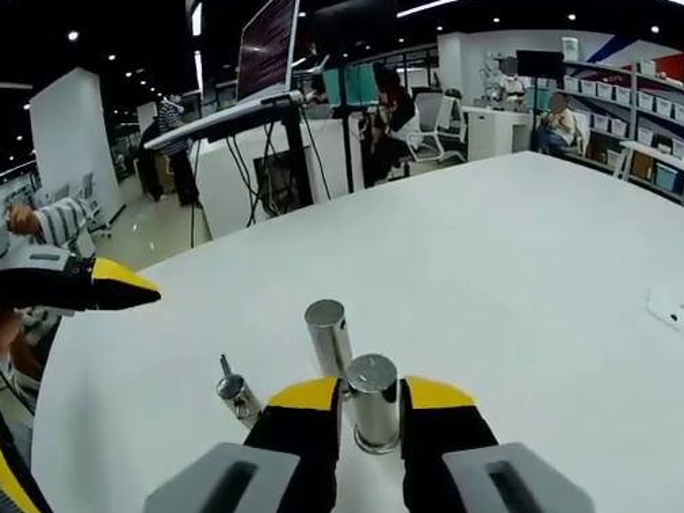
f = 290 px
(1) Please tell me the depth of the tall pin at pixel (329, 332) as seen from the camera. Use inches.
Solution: 5.2 inches
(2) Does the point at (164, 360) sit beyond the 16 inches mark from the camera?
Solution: No
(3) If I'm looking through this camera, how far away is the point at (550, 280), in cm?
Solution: 21.9 centimeters
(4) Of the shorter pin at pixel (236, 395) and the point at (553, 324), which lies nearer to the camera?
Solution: The shorter pin at pixel (236, 395)
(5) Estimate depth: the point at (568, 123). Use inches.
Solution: 99.9 inches
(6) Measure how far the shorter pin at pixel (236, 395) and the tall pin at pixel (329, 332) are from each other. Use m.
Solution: 0.053 meters
